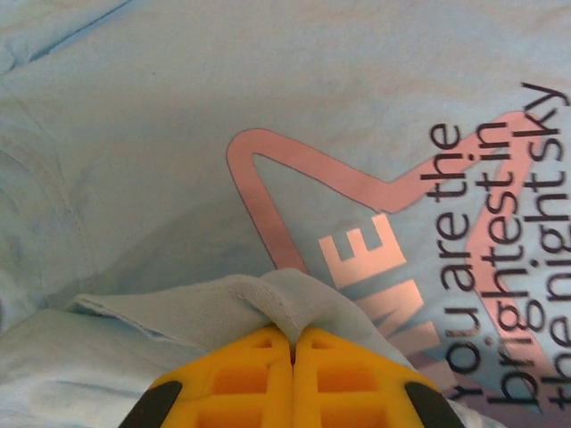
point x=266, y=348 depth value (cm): 8.0
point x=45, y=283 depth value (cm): 16.6
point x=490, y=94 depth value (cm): 15.9
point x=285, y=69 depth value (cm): 17.1
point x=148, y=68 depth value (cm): 17.8
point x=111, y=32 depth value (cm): 18.3
